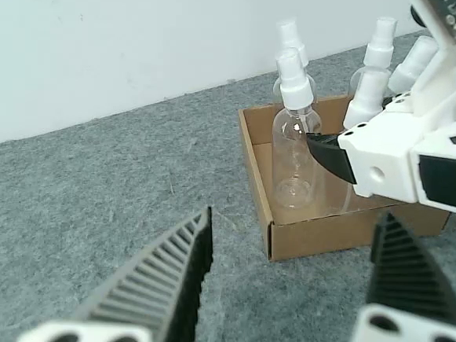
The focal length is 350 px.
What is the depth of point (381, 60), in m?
0.32
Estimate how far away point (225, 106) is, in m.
0.48
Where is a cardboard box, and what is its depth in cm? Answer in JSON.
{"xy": [299, 232], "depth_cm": 26.9}
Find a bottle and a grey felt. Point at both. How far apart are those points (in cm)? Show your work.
Bottle: at (297, 178), depth ≈ 31.8 cm
Grey felt: at (91, 190), depth ≈ 37.0 cm
Gap in the image plane ≈ 20.8 cm
Depth gap = 37.0 - 31.8 = 5.2 cm
Total distance = √(gap in the image plane² + depth gap²) = √(20.8² + 5.2²) = 21.4 cm
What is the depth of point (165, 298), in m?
0.08
